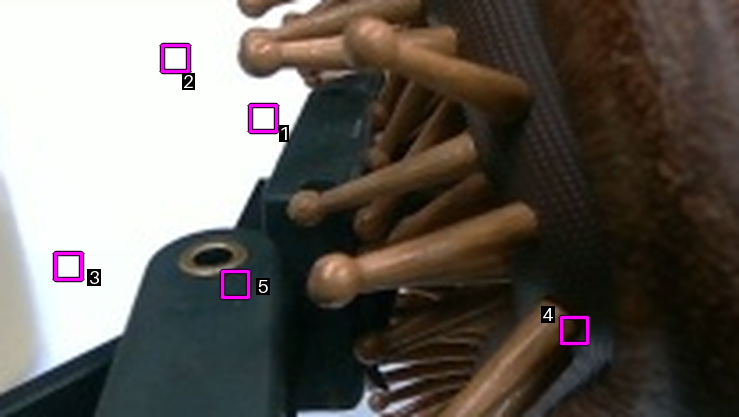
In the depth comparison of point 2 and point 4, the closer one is point 4.
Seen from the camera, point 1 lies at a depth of 0.37 meters.
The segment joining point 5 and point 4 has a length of 0.03 meters.
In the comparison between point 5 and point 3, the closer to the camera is point 5.
